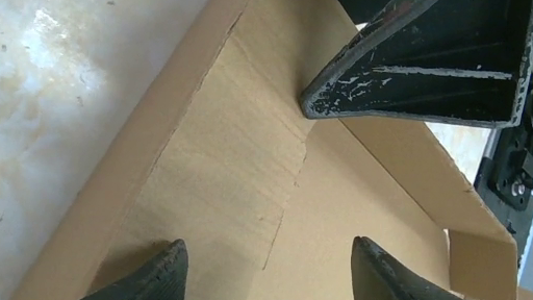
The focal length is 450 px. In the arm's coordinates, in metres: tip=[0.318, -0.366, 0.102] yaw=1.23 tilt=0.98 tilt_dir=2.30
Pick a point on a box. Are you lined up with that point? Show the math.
Box: pixel (236, 177)
Spot straight below the gripper: (233, 239)
Error right in the picture: about 0.001 m
Error up in the picture: about 0.024 m
Picture right, in the arm's axes = (cos(yaw), sin(yaw)) = (cos(1.23), sin(1.23)) = (0.334, 0.942)
Picture up, in the arm's axes = (-sin(yaw), cos(yaw)) = (-0.942, 0.334)
Move = error right * picture right + error up * picture up = 0.001 * (0.334, 0.942) + 0.024 * (-0.942, 0.334) = (-0.022, 0.009) m
New position = tip + move = (0.318, -0.366) + (-0.022, 0.009) = (0.296, -0.357) m
Distance to move = sqrt((-0.022)^2 + 0.009^2) = 0.024 m
Lined up (within 0.02 m)? 0.024 >= 0.02, so no
